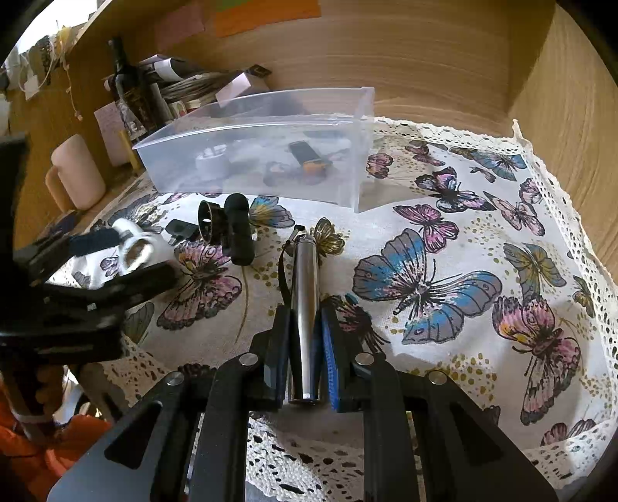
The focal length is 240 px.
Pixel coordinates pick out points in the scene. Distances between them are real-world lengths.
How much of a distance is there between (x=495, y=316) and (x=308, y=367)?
0.353 ft

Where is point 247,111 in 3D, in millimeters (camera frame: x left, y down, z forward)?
(86, -225, 313)

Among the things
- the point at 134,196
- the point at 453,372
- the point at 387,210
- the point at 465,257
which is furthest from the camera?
the point at 134,196

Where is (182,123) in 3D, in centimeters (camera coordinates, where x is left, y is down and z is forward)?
(17.3, -19.1, 27.3)

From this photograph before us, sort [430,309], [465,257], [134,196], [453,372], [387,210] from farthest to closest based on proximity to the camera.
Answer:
1. [134,196]
2. [387,210]
3. [465,257]
4. [430,309]
5. [453,372]

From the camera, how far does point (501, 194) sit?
0.600ft

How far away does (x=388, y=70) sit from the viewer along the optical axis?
0.931 ft

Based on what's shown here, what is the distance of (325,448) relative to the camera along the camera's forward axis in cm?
7.8

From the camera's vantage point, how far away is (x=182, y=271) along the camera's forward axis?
0.168 m

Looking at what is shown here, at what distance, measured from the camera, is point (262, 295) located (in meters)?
0.145

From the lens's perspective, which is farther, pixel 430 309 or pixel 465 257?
pixel 465 257

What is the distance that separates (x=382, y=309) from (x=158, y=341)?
141 millimetres

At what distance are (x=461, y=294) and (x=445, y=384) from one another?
7.1 centimetres

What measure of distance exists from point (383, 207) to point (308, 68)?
326 millimetres

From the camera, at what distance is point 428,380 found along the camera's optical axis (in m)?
0.064

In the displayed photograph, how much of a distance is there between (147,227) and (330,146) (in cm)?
20.4

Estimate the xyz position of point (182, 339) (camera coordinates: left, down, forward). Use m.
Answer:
(0.074, 0.051, 0.128)

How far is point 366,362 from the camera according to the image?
7.4cm

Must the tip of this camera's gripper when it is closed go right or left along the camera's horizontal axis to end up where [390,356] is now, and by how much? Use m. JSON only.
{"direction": "right", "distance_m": 0.042}

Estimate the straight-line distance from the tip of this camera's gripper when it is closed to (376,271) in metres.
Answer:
0.055

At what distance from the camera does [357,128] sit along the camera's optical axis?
13.7 centimetres

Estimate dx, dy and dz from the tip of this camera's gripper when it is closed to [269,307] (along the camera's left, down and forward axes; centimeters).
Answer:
(2.1, -0.6, 0.9)

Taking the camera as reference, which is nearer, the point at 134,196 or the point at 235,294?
the point at 235,294

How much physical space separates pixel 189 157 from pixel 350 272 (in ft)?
0.615

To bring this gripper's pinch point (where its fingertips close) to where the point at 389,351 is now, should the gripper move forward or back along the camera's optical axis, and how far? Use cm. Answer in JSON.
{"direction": "back", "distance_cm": 2.1}

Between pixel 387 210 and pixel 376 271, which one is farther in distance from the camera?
pixel 387 210

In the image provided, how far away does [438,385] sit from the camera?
60 mm
